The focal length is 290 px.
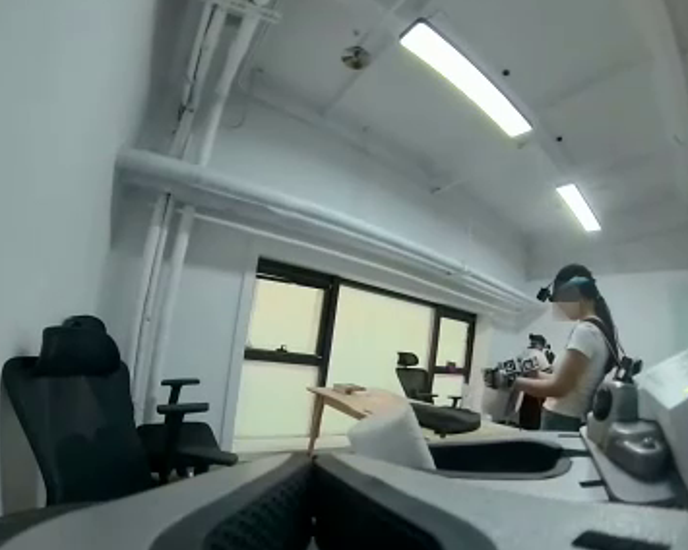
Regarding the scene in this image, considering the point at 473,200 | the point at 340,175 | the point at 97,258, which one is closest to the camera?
the point at 97,258

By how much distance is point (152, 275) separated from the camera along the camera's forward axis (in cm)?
177.8

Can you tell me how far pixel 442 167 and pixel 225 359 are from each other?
3276 millimetres

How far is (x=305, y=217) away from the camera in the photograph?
2.178 m

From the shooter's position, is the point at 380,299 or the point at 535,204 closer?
the point at 380,299

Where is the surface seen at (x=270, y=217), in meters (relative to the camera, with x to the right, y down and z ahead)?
(-0.556, -0.447, 2.181)

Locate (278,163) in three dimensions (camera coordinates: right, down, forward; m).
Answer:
(-0.555, -0.981, 2.448)

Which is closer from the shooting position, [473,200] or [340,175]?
[340,175]

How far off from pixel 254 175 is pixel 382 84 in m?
1.423

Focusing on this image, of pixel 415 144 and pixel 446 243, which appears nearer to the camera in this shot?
pixel 415 144

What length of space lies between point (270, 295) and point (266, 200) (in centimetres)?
98.8

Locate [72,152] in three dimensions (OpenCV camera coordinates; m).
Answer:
(-1.039, -0.530, 0.837)

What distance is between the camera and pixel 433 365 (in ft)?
12.297

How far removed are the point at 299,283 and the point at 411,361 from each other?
175.7 cm

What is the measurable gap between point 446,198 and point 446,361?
7.229 ft

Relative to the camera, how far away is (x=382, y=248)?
104.15 inches

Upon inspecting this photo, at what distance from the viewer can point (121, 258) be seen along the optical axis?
1.777 metres

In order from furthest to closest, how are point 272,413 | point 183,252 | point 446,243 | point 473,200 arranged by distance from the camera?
point 473,200 > point 446,243 > point 272,413 > point 183,252

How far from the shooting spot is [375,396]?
2.127 meters

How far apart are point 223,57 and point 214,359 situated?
225.9 centimetres

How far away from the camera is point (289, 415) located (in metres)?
2.606

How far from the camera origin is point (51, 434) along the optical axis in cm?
56.9

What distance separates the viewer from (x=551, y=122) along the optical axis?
2624mm
